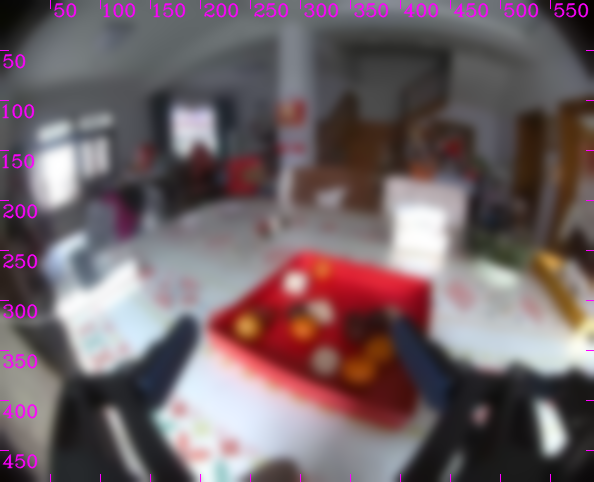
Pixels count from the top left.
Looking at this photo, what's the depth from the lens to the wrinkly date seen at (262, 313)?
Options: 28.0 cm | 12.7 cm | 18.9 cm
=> 28.0 cm
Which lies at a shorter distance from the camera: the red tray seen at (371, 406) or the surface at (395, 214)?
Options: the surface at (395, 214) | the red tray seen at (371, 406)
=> the red tray seen at (371, 406)
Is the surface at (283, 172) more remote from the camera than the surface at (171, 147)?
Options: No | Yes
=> No
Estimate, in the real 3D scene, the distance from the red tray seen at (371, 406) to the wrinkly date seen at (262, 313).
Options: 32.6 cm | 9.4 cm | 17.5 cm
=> 17.5 cm
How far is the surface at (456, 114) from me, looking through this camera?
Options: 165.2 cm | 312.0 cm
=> 312.0 cm
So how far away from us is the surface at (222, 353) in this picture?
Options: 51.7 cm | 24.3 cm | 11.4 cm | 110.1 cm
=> 24.3 cm
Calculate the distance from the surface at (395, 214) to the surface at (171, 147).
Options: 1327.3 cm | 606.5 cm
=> 606.5 cm
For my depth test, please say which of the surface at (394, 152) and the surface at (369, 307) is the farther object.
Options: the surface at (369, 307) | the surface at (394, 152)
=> the surface at (394, 152)
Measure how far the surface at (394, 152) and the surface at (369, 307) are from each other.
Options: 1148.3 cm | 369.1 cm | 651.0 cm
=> 369.1 cm
